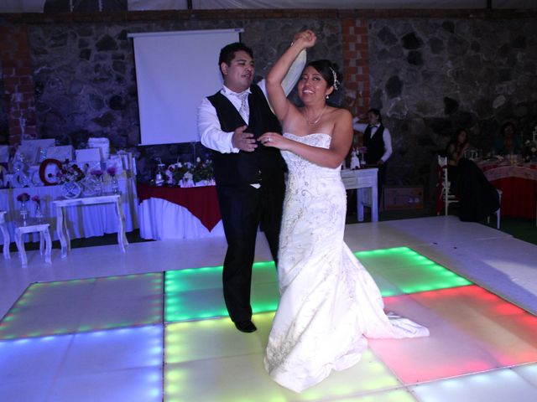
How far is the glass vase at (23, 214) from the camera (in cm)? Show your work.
Opposite edges: (22, 201), (24, 224)
Real size: about 23.4 cm
Size in pixels = sqrt((24 - 22)^2 + (224 - 201)^2) = 23 px
Focal length: about 540 px
Distance from the camera = focal length * real size / size in pixels = 540 * 23.4 / 23 = 549.4 cm
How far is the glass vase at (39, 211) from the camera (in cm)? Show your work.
Opposite edges: (39, 201), (39, 222)
Real size: about 22.0 cm
Size in pixels = 222 - 201 = 21 px
Distance from the camera = focal length * real size / size in pixels = 540 * 22.0 / 21 = 565.7 cm
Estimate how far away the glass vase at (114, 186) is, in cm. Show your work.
Opposite edges: (114, 176), (115, 194)
Real size: about 20.3 cm
Size in pixels = sqrt((115 - 114)^2 + (194 - 176)^2) = 18 px
Distance from the camera = focal length * real size / size in pixels = 540 * 20.3 / 18 = 609.0 cm
